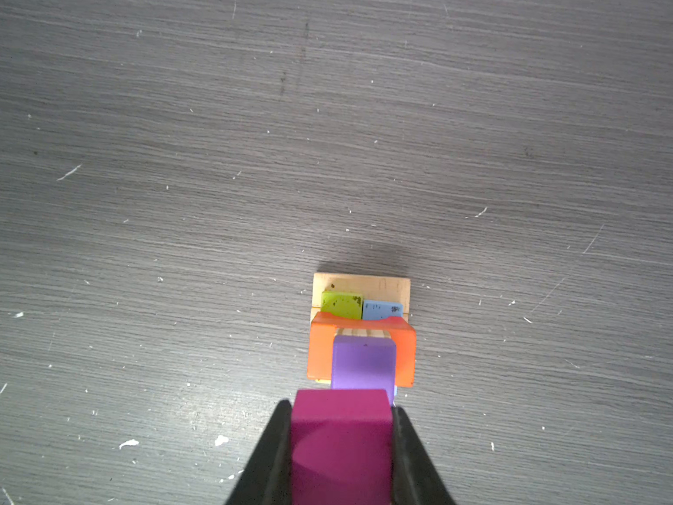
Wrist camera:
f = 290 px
Input: How far back is the purple cube at (x=364, y=365) relative to the magenta cube at (x=341, y=451), as seen by the camera?
Output: Approx. 55 mm
